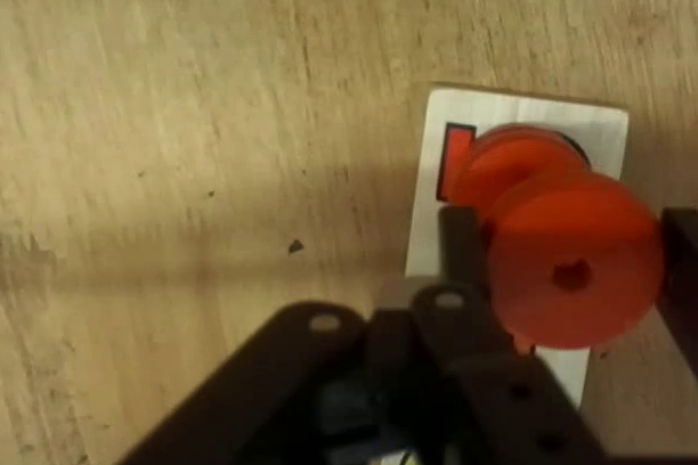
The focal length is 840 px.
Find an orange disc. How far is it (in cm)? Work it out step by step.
Location: (577, 269)
Endpoints: (562, 170), (586, 346)
Size in pixels = sqrt((586 - 562)^2 + (346 - 170)^2) = 178 px
Actual size ≈ 3.5 cm
Distance from the camera = focal length * actual size / size in pixels = 840 * 3.5 / 178 = 16.5 cm
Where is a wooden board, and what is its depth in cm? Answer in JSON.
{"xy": [470, 109], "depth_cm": 23.0}
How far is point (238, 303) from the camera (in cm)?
24.0
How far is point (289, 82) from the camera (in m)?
0.23
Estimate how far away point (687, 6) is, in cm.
22.7
